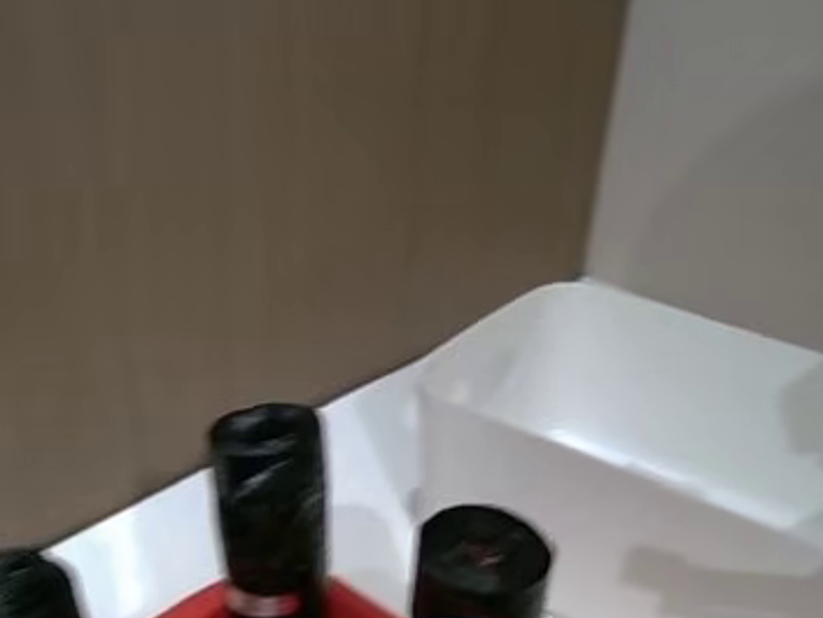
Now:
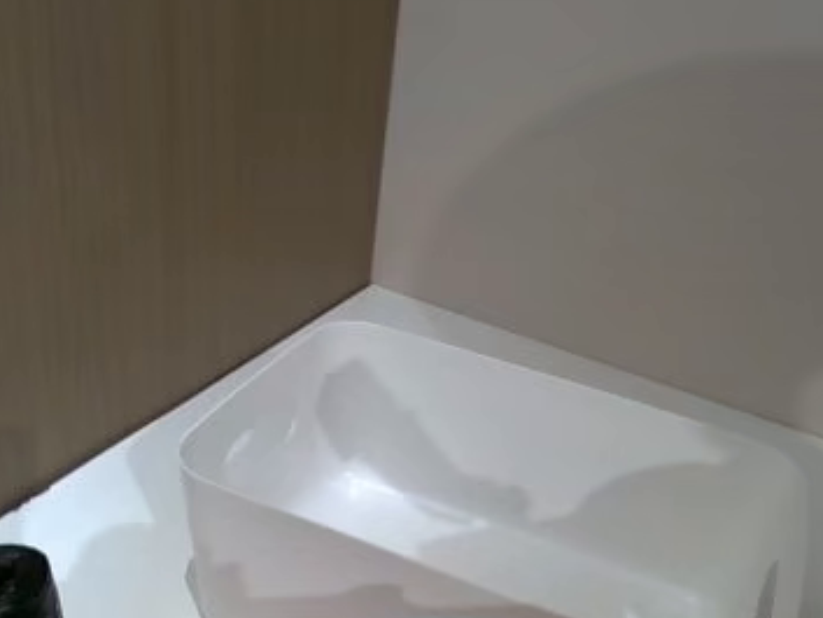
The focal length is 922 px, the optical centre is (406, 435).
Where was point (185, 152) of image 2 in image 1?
[428, 131]
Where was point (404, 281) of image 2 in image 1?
[617, 271]
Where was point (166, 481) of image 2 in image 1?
[392, 425]
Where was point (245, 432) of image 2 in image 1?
[471, 371]
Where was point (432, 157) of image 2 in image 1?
[651, 150]
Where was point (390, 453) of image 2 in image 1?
[599, 411]
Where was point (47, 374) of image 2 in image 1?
[299, 319]
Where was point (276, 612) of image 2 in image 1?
hidden
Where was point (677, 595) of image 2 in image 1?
out of view
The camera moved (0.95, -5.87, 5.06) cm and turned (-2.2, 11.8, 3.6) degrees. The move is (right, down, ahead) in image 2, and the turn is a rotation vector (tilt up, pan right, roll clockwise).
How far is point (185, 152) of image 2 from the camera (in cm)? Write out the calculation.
Match in image 1: (428, 131)
Lens distortion: small
Without the rotation = (428, 131) rotated by (2.2, -11.8, -3.6) degrees = (214, 90)
Parallax in y = 90 − 152 = -62 px
Pixels from centre = 90 − 435 = -345 px
Depth = (focal length × move down − pixels from centre × move ahead) / parallax = (922 × (-5.87) − (-345) × 5.06) / (-62) = (-5412.14 − (-1745.7)) / (-62) = -3666.44 / (-62) = 59.1 cm
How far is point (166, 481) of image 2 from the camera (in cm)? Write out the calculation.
Match in image 1: (392, 425)
Lens distortion: small
Without the rotation = (392, 425) rotated by (2.2, -11.8, -3.6) degrees = (197, 396)
Parallax in y = 396 − 481 = -85 px
Pixels from centre = 396 − 435 = -39 px
Depth = (focal length × move down − pixels from centre × move ahead) / parallax = (922 × (-5.87) − (-39) × 5.06) / (-85) = (-5412.14 − (-197.34)) / (-85) = -5214.8 / (-85) = 61.4 cm
